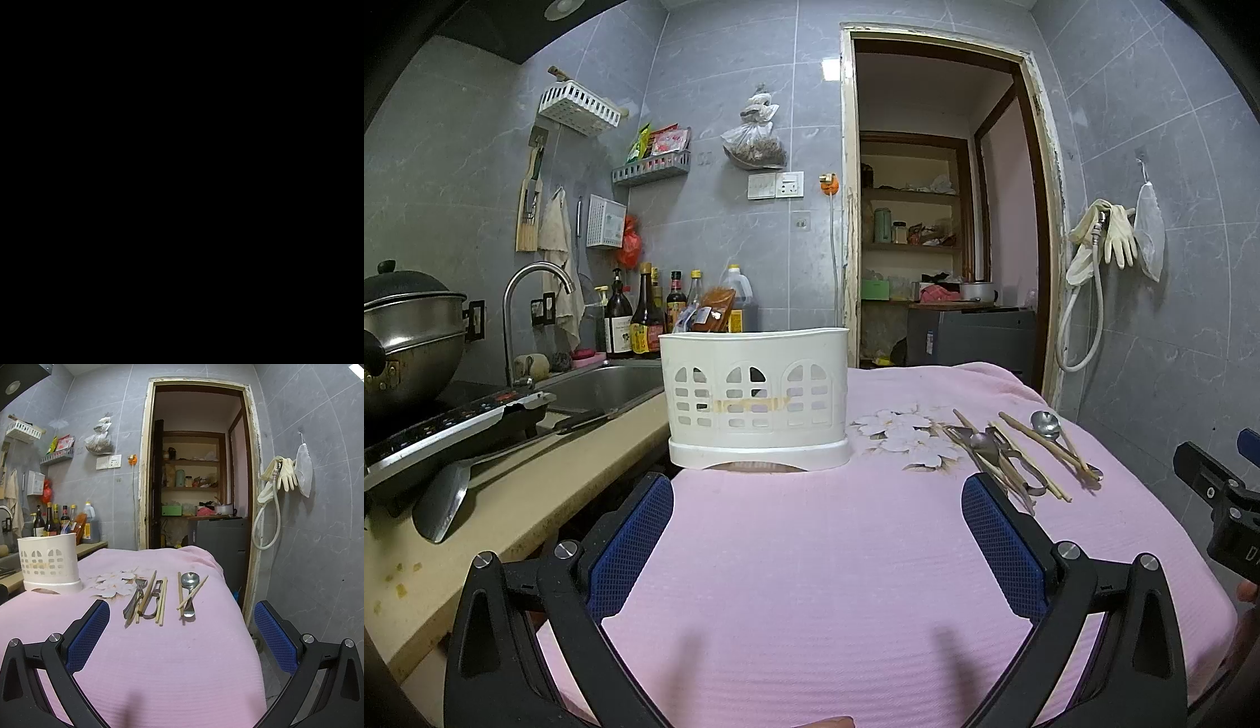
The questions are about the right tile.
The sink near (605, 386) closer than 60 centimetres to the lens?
nope

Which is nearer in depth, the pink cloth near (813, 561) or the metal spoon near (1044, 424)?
pink cloth

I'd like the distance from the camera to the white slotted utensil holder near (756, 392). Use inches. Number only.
11.9

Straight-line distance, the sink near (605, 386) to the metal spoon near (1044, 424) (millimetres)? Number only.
943

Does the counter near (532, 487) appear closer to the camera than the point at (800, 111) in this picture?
yep

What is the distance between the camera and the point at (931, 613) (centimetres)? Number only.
14.6

